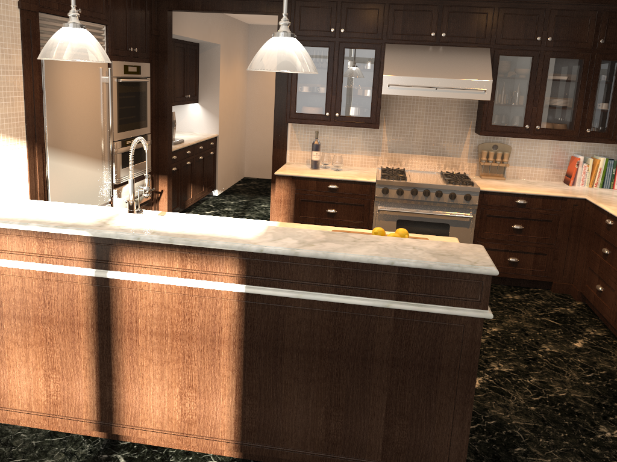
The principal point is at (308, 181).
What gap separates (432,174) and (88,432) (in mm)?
3736

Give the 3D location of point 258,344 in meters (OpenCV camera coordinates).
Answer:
(-0.22, 0.72, 2.32)

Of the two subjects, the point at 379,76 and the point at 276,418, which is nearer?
the point at 276,418

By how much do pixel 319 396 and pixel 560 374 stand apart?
1938 millimetres

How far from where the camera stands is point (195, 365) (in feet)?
7.82

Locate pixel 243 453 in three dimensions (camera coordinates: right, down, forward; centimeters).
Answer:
(-31, 129, 252)

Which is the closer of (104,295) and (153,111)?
(104,295)

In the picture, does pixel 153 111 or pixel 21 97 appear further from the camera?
pixel 153 111

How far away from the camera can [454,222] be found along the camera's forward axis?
15.7ft

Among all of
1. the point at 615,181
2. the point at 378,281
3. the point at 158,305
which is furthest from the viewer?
the point at 615,181

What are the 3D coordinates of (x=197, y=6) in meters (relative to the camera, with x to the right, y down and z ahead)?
(-1.12, -1.76, 5.37)

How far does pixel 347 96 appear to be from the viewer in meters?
5.04

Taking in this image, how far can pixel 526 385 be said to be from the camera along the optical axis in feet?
10.7

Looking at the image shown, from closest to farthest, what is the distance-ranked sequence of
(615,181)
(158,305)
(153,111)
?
1. (158,305)
2. (615,181)
3. (153,111)

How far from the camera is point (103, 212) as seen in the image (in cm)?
259

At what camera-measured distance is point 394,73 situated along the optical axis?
467 centimetres

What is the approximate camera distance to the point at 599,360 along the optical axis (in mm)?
3626

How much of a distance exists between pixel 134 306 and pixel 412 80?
3.16m

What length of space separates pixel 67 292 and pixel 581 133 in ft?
14.4

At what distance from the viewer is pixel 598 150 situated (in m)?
5.09

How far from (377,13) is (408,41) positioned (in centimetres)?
38

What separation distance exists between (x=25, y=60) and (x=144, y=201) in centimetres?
220

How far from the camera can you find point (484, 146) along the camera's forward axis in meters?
5.17
